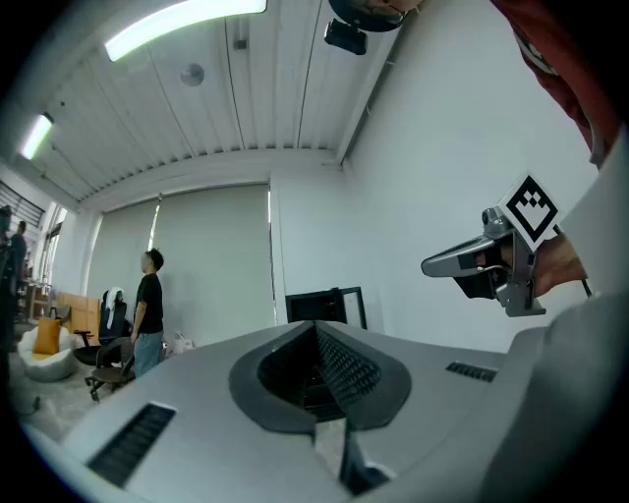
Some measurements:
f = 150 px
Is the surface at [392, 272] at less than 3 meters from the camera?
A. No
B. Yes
B.

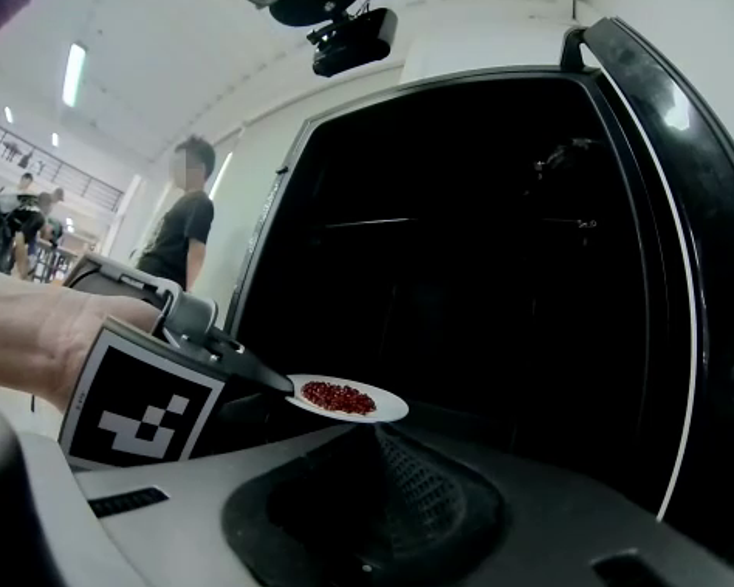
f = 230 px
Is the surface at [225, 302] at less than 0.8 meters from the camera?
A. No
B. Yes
A.

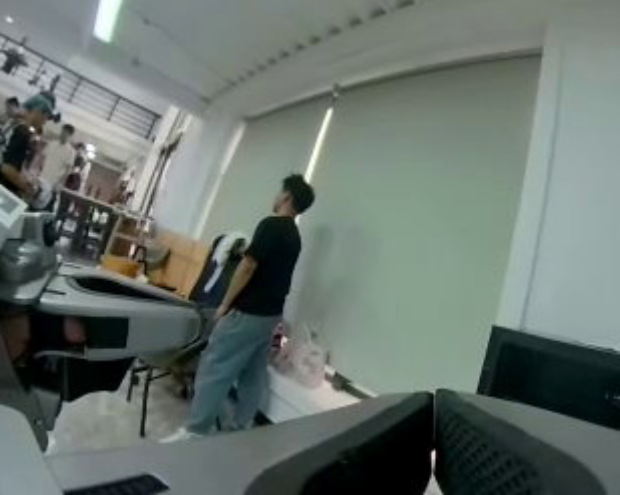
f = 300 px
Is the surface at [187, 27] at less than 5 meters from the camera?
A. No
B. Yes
B.

